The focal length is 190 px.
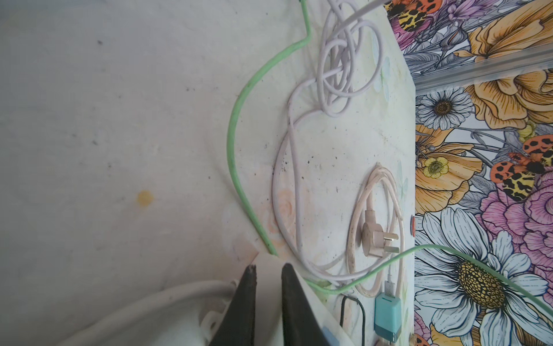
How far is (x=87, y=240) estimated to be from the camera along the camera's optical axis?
67 mm

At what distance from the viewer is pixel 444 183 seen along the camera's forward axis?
561 millimetres

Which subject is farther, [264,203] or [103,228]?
[264,203]

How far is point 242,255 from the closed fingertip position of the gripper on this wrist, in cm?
2.5

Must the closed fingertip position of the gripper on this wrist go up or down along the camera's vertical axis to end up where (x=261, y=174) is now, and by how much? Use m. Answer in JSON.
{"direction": "up", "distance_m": 0.046}

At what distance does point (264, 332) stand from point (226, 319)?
0.025 metres

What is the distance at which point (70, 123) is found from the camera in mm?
64

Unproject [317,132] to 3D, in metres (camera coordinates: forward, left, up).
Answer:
(0.175, -0.043, 0.029)

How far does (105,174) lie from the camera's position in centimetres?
7.0

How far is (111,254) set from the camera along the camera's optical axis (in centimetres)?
7.1

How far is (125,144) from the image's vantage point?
0.075 metres

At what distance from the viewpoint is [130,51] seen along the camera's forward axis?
0.076 meters

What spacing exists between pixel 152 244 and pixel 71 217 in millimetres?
28

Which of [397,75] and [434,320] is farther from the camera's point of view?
[434,320]

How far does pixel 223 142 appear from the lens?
105 millimetres

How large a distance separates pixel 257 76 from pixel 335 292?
19.7 centimetres

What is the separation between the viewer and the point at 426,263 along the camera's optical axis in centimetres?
57.0

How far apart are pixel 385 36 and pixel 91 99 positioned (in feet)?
1.420

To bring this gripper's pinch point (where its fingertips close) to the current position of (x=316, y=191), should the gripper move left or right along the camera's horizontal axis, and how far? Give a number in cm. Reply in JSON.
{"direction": "right", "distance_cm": 4.2}

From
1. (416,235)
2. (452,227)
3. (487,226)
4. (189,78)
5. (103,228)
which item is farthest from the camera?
(416,235)

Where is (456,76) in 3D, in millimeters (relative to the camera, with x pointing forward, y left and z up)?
(548, -528, 238)

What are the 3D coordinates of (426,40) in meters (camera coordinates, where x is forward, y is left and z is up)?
(0.460, -0.374, 0.279)

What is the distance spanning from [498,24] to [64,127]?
2.274 ft

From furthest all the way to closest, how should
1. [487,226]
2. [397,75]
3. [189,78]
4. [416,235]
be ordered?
[416,235], [487,226], [397,75], [189,78]

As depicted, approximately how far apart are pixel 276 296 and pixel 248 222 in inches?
1.61

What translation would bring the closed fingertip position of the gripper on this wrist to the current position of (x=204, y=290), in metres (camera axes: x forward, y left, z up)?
(0.003, 0.031, -0.007)

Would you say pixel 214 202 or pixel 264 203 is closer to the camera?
pixel 214 202
